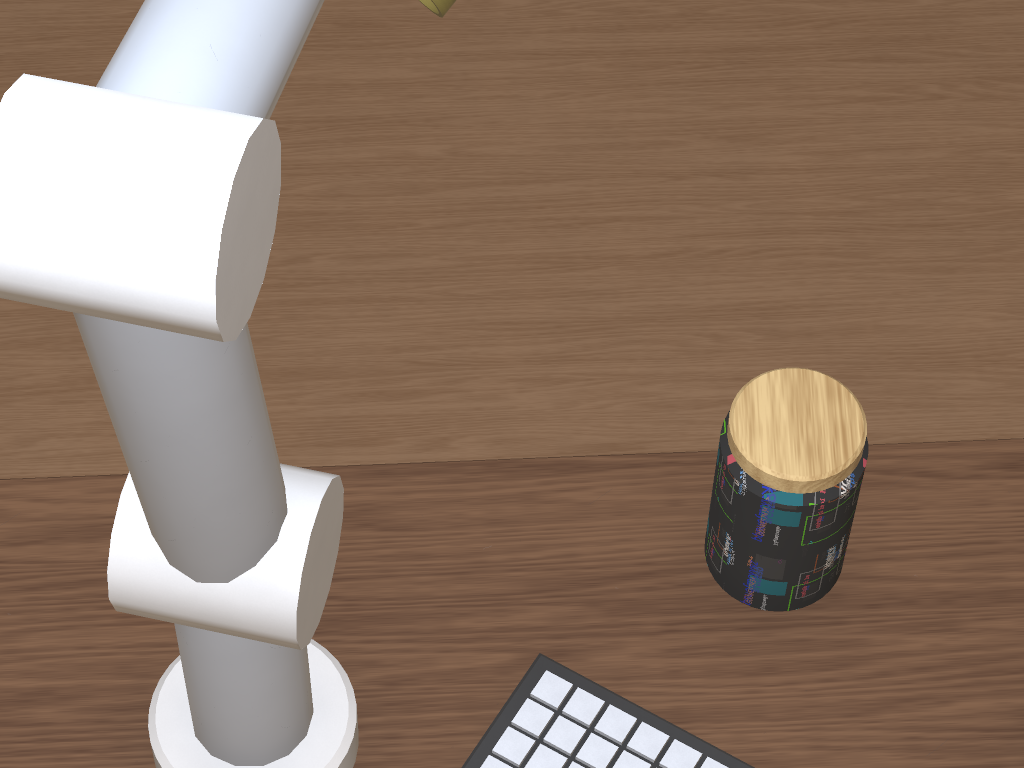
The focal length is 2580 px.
depth of the jar @ column 785, row 489 (feet) ... 4.2
the point at column 109, row 43 depth (feet) ... 8.9
camera-nearest of the point at column 234, row 691 and the point at column 1000, row 58 ... point at column 234, row 691
the point at column 948, row 238 camera distance (feet) ... 8.4
dist the point at column 1000, row 58 to the jar @ column 785, row 489 (feet) ... 5.0
